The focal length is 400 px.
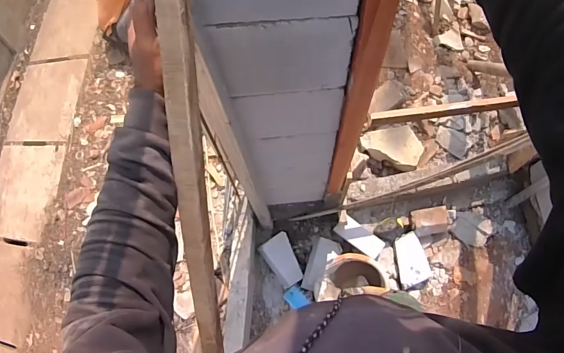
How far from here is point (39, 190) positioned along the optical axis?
1.88m

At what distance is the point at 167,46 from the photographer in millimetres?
359

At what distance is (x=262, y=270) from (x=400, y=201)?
0.63 metres

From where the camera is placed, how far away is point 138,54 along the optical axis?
0.39 meters

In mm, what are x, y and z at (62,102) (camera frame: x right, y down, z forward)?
(-1347, -432, 2136)

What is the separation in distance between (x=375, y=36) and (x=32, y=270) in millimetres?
2012

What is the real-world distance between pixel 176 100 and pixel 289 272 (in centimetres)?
121.4

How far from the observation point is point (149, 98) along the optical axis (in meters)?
0.41

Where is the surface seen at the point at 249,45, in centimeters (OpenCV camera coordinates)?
(-4.7, -19.5, 56.9)

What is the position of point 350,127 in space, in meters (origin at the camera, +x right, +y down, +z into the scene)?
(0.149, -0.103, 0.847)

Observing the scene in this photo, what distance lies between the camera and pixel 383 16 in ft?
1.63

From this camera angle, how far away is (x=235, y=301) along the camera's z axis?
1361 mm

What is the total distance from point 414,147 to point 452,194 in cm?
26.7

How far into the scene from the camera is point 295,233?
5.219 ft

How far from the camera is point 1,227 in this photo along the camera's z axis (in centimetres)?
179.5

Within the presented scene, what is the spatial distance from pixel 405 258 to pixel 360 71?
106.2 centimetres

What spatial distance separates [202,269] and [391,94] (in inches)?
54.55

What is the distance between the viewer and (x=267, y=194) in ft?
4.29
